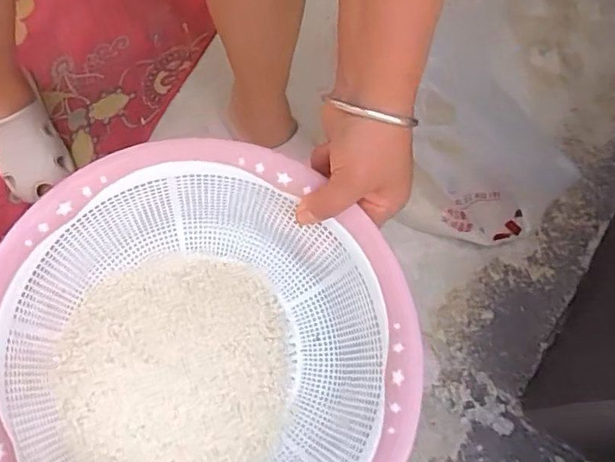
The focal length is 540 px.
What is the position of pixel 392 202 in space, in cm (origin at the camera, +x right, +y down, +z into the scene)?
(5.6, -2.1, 38.2)

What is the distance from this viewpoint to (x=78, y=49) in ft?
2.91

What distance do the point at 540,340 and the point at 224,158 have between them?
63.4 centimetres

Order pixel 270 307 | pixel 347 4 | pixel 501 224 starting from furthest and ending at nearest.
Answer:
pixel 501 224, pixel 270 307, pixel 347 4

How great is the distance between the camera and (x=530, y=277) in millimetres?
865

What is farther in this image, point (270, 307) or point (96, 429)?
point (270, 307)

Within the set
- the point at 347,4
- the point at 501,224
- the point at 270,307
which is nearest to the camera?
the point at 347,4

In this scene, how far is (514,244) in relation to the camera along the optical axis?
88.1 cm

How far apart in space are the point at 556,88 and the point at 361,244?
693 millimetres

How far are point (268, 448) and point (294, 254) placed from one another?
5.94 inches

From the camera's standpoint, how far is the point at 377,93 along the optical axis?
0.35m

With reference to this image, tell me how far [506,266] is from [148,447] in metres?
0.64

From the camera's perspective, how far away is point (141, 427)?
0.40 m

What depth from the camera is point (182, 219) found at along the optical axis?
44.5cm

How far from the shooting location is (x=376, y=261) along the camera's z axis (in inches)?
15.22

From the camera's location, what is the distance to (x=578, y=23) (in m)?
0.94

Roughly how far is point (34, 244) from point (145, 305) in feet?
0.35

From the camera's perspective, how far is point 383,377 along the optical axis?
38.2 cm

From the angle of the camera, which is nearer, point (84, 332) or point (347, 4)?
point (347, 4)

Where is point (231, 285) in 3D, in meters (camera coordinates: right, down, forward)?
(-0.065, 0.044, 0.446)

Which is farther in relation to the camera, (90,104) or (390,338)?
(90,104)

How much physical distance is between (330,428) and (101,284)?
0.697 feet

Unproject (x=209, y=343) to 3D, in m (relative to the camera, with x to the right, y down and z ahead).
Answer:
(-0.078, 0.086, 0.416)
